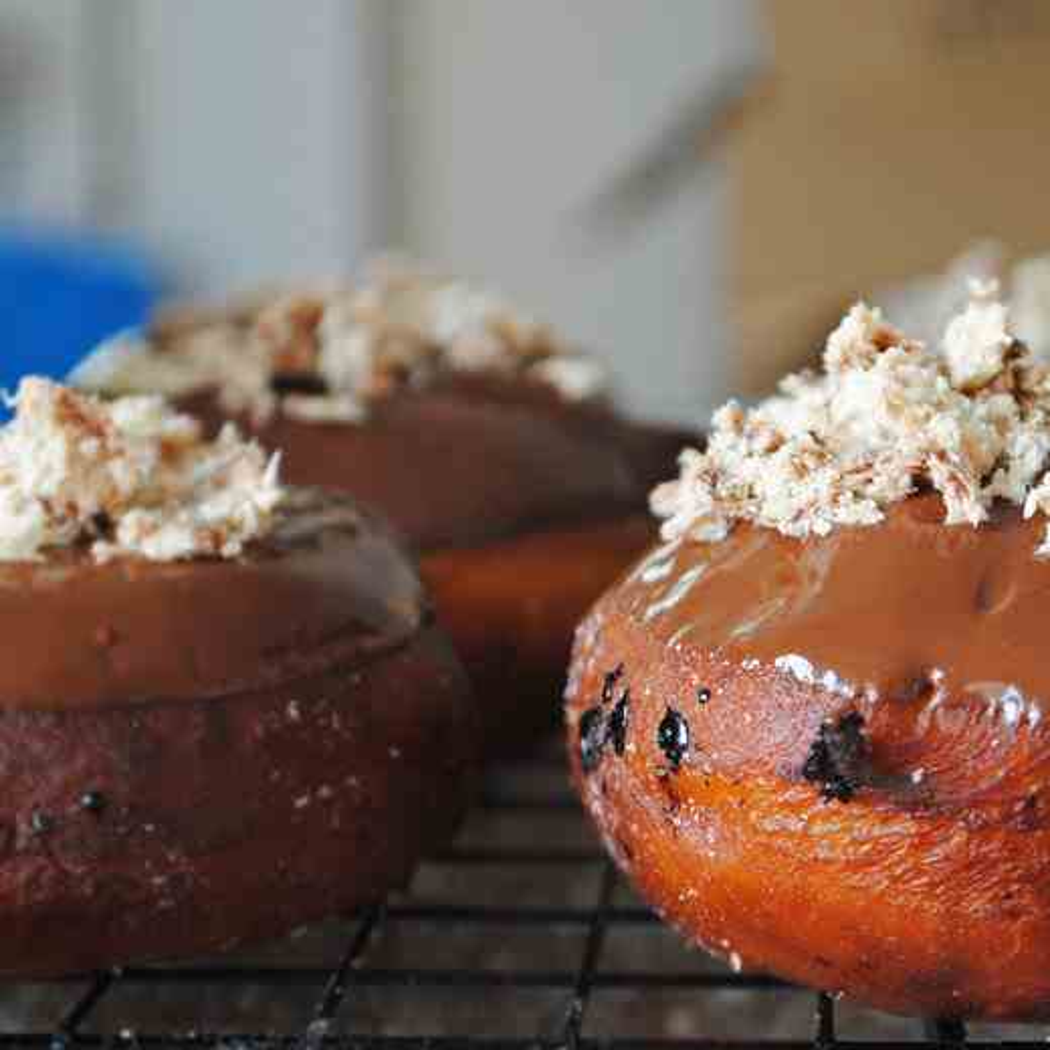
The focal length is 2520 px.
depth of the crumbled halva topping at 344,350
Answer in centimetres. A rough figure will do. 37 centimetres
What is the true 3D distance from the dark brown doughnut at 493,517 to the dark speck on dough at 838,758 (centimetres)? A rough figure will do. 10 centimetres
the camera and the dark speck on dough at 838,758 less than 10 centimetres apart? Nope
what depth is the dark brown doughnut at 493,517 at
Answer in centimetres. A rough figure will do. 35 centimetres
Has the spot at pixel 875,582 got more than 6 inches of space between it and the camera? Yep
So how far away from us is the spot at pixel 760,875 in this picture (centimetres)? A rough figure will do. 27 centimetres
